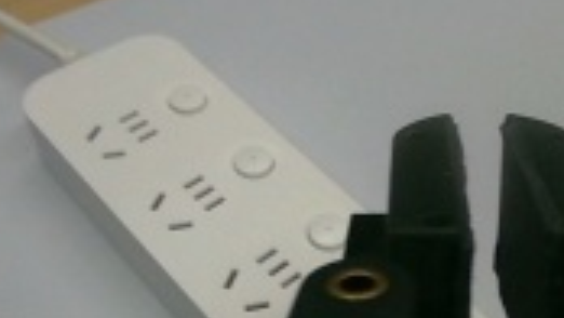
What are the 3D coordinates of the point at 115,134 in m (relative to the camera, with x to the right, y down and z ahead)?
(-0.061, -0.009, 0.284)

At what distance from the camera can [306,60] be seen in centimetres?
35.7

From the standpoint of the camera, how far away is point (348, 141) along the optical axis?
1.052ft

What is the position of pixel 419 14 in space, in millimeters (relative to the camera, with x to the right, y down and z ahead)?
(75, -78, 379)

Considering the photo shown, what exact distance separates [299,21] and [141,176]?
0.14m

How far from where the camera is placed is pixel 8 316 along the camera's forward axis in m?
0.27

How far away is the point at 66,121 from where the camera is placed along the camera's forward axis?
0.29 metres

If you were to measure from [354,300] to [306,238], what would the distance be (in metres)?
0.18

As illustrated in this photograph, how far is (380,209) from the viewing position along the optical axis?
0.29 metres

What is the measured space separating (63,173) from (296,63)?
12.2 cm

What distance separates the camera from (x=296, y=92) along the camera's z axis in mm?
341

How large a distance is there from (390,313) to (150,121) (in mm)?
230

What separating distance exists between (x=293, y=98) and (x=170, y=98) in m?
0.07

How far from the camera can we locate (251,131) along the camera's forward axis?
284mm

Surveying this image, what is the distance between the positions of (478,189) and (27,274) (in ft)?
0.59

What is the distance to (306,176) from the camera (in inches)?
10.53

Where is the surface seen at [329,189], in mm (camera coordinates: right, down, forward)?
(18, 11, 263)

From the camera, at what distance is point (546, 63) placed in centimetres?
35.1
